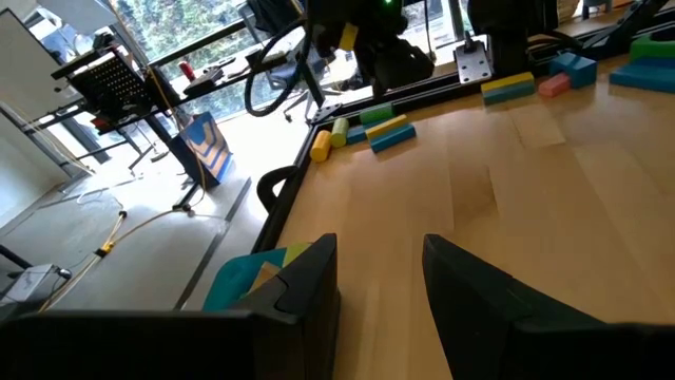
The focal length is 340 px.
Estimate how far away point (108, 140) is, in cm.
397.2
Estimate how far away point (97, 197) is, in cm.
372.5
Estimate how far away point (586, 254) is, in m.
0.298
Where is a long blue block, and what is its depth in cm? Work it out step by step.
Location: (404, 132)
Edges: (371, 147), (413, 128)
Apparent span = √((413 − 371)² + (147 − 128)²) = 46 px
Real span ≈ 7.4 cm
Distance from the camera = focal length × real span / apparent span = 340 × 7.4 / 46 = 54.7 cm
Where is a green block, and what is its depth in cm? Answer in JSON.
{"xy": [645, 48], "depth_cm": 45.1}
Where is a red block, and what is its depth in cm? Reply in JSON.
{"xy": [554, 86], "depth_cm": 48.7}
